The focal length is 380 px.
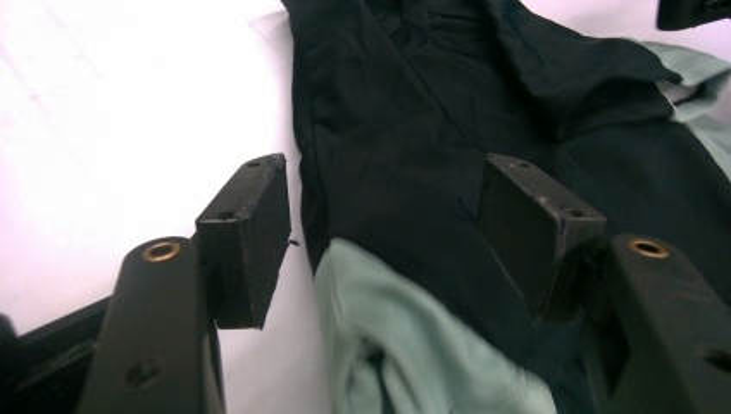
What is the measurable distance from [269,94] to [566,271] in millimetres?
183

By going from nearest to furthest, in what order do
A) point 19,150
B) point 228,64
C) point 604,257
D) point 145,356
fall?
point 145,356, point 604,257, point 19,150, point 228,64

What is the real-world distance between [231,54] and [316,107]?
2.81 inches

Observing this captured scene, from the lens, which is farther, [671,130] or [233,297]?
[671,130]

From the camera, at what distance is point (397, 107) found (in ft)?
0.64

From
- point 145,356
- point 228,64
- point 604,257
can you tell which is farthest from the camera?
point 228,64

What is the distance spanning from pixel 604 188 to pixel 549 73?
0.260ft

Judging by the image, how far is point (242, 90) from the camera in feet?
0.69

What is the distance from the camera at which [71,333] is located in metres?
0.06

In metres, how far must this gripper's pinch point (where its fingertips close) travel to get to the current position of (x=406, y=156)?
0.08

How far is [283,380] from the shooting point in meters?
0.15

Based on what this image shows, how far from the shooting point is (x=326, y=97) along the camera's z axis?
19.7 centimetres

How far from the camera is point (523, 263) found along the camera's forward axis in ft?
0.29

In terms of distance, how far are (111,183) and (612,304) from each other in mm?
193

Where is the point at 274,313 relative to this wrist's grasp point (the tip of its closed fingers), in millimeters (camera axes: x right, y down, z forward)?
(-43, 49, 50)

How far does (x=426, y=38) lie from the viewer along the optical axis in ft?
0.82

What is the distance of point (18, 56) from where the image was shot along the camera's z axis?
7.52 inches

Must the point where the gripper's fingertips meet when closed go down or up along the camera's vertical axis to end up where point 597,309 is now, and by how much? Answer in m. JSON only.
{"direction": "down", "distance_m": 0.024}

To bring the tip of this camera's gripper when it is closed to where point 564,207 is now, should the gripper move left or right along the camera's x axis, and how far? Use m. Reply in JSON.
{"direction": "right", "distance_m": 0.037}

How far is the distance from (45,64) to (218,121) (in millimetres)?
92

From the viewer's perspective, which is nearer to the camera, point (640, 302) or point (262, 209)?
point (640, 302)

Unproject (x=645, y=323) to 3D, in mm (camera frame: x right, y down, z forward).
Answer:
(43, 18, 56)

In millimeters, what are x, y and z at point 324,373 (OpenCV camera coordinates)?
(-16, 67, 151)

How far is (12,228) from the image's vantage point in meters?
0.15

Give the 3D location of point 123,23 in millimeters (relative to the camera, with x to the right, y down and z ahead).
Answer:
(-141, -107, 216)

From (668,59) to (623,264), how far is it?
225mm

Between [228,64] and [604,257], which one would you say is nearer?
[604,257]
